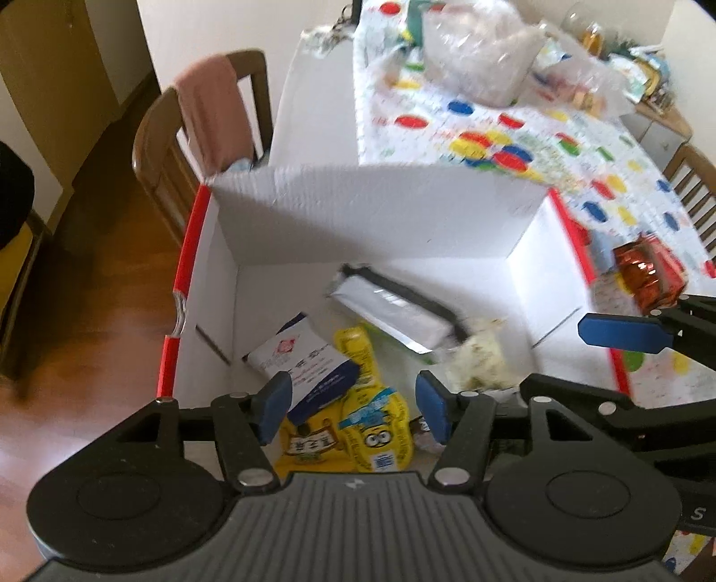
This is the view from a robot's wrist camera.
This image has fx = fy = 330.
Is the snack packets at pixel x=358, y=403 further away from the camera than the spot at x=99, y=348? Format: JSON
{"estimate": false}
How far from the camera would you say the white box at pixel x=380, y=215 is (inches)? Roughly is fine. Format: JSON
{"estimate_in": 10}
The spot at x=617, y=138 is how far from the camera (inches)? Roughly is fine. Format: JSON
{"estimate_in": 19}
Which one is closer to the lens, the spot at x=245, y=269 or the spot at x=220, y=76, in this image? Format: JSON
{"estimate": "spot at x=245, y=269"}
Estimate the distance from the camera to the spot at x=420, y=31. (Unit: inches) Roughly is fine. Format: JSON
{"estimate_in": 21}
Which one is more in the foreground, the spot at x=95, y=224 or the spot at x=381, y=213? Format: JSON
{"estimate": "spot at x=381, y=213"}
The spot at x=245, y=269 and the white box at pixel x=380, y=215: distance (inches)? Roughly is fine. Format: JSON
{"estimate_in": 5}
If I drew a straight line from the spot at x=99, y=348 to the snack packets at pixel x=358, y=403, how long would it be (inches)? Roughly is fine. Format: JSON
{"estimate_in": 46}
